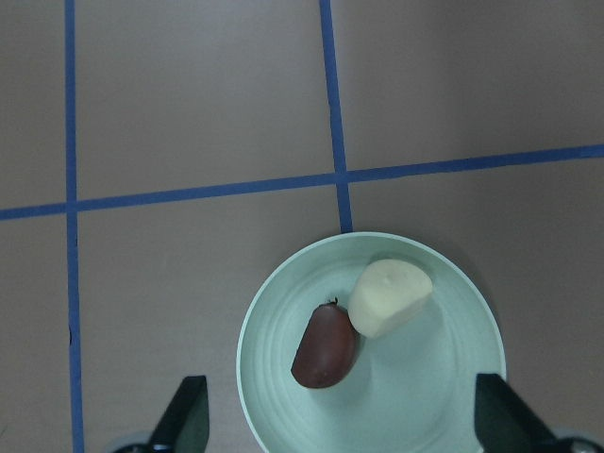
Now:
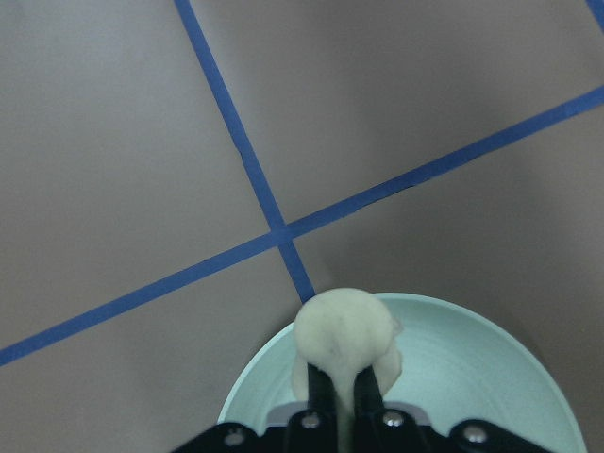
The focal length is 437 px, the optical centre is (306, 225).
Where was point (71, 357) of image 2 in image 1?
[169, 215]
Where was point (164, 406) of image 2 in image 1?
[223, 268]
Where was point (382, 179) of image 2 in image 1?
[427, 161]
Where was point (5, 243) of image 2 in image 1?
[145, 122]
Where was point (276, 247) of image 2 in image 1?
[334, 185]
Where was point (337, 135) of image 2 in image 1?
[405, 118]
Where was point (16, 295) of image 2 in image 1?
[143, 161]
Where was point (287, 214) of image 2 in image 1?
[350, 164]
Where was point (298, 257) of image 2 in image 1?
[348, 196]
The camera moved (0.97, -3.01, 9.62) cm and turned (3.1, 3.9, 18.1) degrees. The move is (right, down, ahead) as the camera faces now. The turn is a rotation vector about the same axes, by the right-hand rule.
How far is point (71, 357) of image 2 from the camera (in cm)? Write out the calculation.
Same point in image 1: (169, 215)
Lens distortion: small
Corrected for the turn = (169, 215) rotated by (-3.1, -3.9, -18.1) degrees = (143, 287)
Shift in x = 143 - 71 = 72 px
Pixels from centre = 143 - 306 = -163 px
Depth = (focal length · move right - pixels from centre · move ahead) / shift = (437 · 0.97 - (-163) · 9.62) / 72 = (423.89 - (-1568.06)) / 72 = 1991.95 / 72 = 27.7 cm
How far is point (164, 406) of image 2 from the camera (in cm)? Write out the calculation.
Same point in image 1: (223, 268)
Lens distortion: small
Corrected for the turn = (223, 268) rotated by (-3.1, -3.9, -18.1) degrees = (213, 321)
Shift in y = 321 - 406 = -85 px
Pixels from centre = 321 - 225 = 96 px
Depth = (focal length · move down - pixels from centre · move ahead) / shift = (437 · (-3.01) - 96 · 9.62) / (-85) = (-1315.37 - 923.52) / (-85) = -2238.89 / (-85) = 26.3 cm
